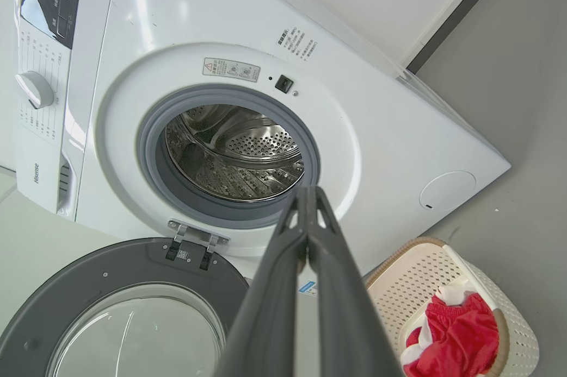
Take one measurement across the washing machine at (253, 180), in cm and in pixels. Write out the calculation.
Actual span ≈ 96.8 cm
Opposite edges: (17, 180), (492, 180)
Span in the image = 492 - 17 = 475 px
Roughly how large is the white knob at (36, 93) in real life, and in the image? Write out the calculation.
Actual span ≈ 5.6 cm
Opposite edges: (29, 71), (41, 107)
Span in the image = √((41 - 29)² + (107 - 71)²) = 38 px
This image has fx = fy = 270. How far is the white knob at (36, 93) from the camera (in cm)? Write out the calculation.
Depth = focal length · actual span / span in the image = 270 · 5.6 / 38 = 39.8 cm
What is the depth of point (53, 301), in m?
0.46
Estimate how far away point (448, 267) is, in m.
0.53
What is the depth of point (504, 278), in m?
0.48
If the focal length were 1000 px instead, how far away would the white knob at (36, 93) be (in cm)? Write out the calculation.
Depth = focal length · actual span / span in the image = 1000 · 5.6 / 38 = 147.4 cm
